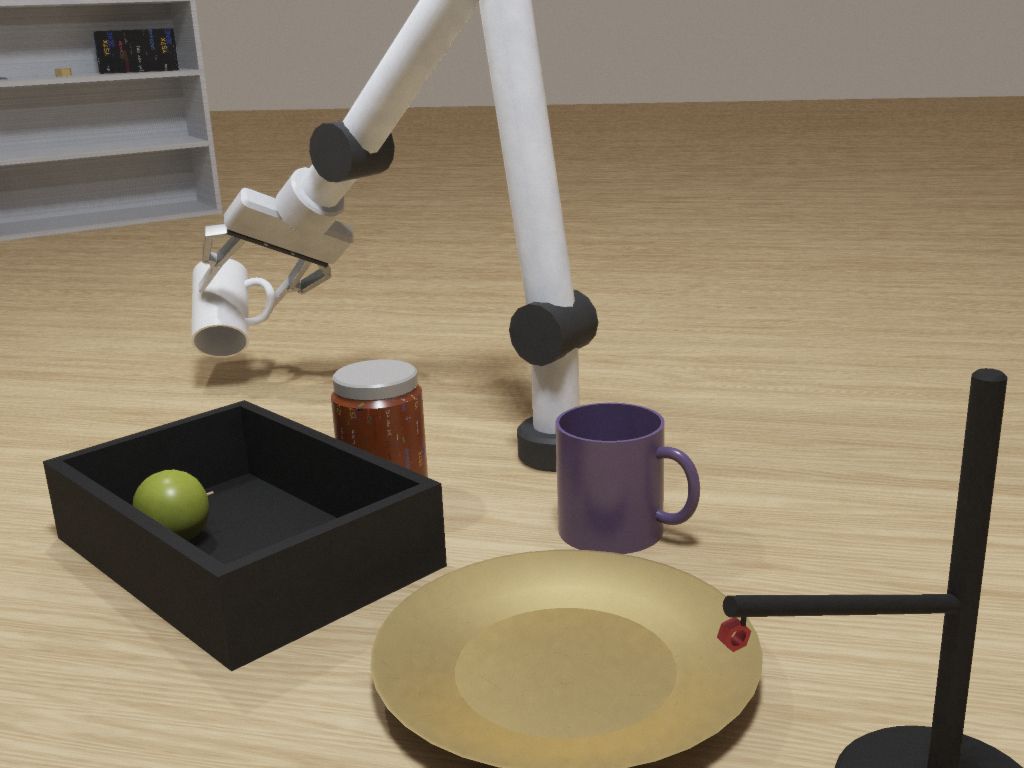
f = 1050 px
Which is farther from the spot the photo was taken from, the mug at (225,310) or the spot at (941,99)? the spot at (941,99)
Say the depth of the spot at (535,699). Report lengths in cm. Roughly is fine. 69 centimetres
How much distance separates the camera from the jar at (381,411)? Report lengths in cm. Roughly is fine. 93 centimetres
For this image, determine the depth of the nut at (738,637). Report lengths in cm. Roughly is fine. 48 centimetres
